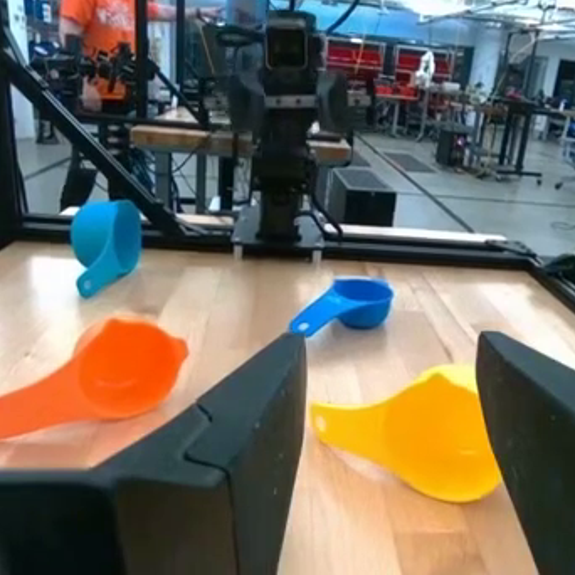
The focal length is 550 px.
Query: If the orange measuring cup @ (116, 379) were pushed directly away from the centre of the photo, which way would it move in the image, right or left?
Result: Left
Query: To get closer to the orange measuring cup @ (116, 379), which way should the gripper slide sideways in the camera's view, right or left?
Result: Left
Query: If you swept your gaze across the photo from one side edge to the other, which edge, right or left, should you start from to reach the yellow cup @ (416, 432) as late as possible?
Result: Left
